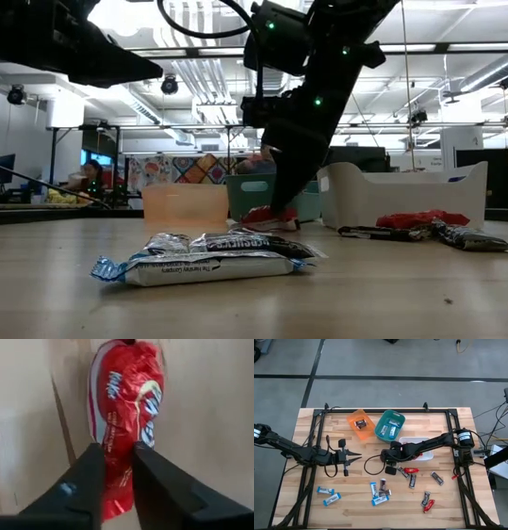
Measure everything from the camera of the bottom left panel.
Input: What's the depth to the spot at [130, 373]? Roughly is fine.
Output: ~11 cm
Input: Find the depth of the spot at [235, 423]. Roughly is fine.
Output: ~15 cm
Input: The spot at [98, 503] is how far from the camera? Roughly is fine.
Output: ~7 cm
Input: In the actual world, the spot at [235, 423] is how far from the spot at [224, 490]? Roughly is fine.
Output: ~3 cm
